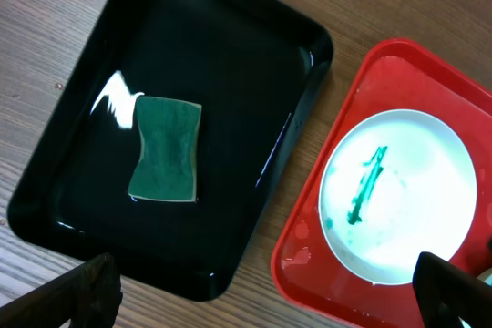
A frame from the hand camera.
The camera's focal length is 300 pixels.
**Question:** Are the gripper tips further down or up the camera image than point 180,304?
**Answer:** up

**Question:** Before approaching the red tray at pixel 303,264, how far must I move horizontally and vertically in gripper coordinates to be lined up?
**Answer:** right 0.039 m, down 0.162 m

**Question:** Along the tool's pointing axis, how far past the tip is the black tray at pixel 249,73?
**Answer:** 0.232 m

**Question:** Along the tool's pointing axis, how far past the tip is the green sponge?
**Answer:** 0.165 m

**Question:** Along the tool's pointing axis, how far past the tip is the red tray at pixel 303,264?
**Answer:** 0.166 m

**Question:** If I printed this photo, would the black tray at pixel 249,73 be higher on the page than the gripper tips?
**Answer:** yes

